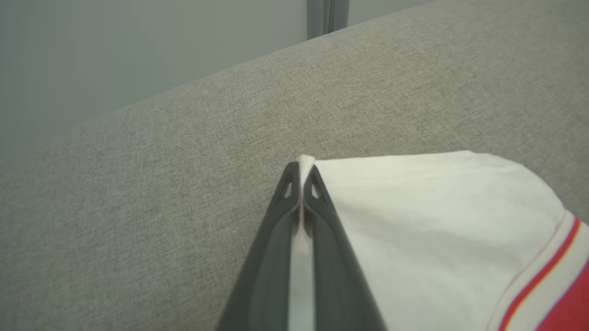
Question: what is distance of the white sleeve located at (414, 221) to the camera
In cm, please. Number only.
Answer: 11.2

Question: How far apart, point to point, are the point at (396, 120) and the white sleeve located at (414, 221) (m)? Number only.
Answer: 0.067

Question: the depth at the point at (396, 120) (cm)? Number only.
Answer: 14.6

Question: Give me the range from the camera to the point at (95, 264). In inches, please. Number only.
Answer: 4.6

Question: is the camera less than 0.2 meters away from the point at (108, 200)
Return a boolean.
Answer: true

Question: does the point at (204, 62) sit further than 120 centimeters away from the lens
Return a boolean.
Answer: false

